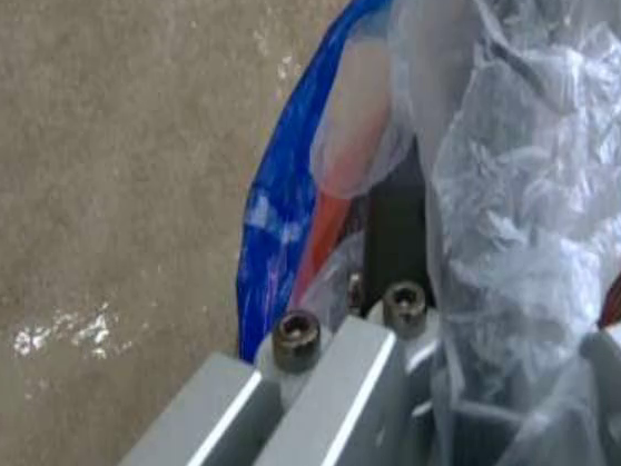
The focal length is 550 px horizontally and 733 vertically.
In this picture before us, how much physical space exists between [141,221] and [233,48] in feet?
0.555

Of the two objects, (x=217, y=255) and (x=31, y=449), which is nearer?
(x=31, y=449)

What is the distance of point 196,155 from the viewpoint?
20.90 inches

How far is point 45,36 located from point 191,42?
4.93 inches

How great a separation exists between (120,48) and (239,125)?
0.120 m

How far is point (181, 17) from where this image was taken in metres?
0.569

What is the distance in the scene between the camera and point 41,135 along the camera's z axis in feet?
1.618

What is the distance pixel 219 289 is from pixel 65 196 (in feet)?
0.448

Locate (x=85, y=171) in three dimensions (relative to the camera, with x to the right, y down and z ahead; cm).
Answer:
(-18.6, -4.0, 49.6)

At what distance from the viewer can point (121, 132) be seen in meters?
0.515

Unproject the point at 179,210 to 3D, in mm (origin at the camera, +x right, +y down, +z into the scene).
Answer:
(-112, -16, 512)

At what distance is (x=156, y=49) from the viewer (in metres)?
0.549

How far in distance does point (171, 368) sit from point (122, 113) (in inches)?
7.04

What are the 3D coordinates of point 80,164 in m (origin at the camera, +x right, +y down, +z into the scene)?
(-0.190, -0.045, 0.497)

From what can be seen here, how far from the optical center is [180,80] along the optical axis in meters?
0.548

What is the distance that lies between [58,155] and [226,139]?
14.0 centimetres

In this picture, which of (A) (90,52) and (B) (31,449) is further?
(A) (90,52)

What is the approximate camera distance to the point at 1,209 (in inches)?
18.43

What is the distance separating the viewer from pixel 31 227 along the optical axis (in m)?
0.471

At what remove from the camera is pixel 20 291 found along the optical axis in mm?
456
